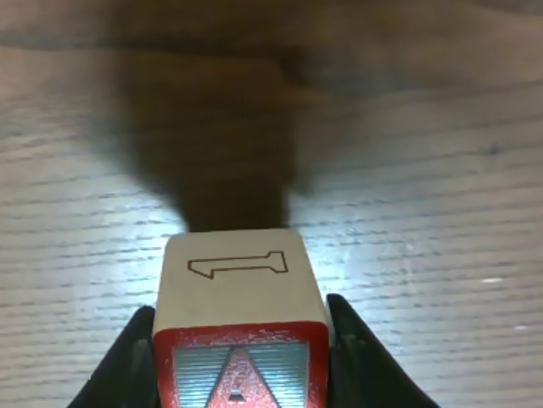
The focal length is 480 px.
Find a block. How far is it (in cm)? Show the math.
Location: (241, 322)
Opposite edges: (153, 335), (327, 333)
Apparent span = √((327 − 153)² + (335 − 333)²) = 174 px
Actual span ≈ 3.0 cm
Depth = focal length × actual span / apparent span = 480 × 3.0 / 174 = 8.3 cm
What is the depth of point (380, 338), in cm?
13.2
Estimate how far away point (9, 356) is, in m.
0.139
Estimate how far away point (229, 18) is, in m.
0.108
